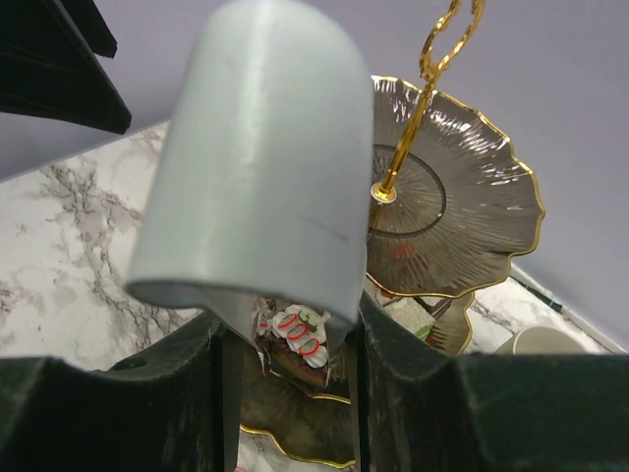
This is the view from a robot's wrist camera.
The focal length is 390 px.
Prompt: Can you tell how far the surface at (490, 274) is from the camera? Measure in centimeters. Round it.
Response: I'd say 19 cm.

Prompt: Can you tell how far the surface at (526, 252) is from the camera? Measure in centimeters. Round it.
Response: I'd say 20 cm.

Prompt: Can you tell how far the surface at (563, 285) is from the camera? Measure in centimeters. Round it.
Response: I'd say 51 cm.

